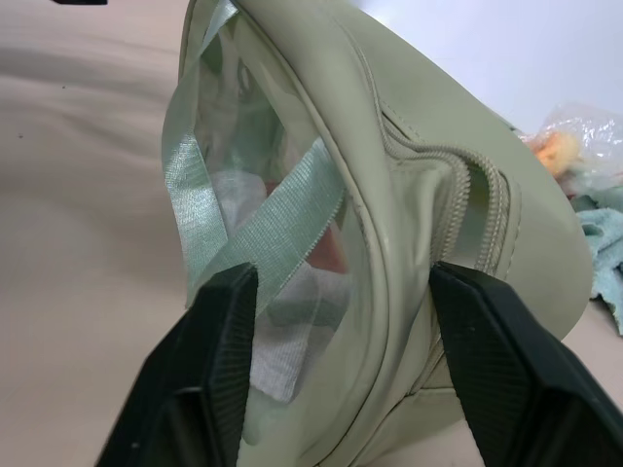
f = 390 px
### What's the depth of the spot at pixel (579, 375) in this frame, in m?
0.062 meters

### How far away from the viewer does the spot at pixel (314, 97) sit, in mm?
108 millimeters

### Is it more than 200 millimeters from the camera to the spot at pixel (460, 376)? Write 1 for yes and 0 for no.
0

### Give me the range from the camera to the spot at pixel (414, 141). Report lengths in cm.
11.4 centimeters

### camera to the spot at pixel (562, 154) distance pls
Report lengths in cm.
42.1 centimeters

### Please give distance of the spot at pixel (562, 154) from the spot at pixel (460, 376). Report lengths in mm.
441 millimeters

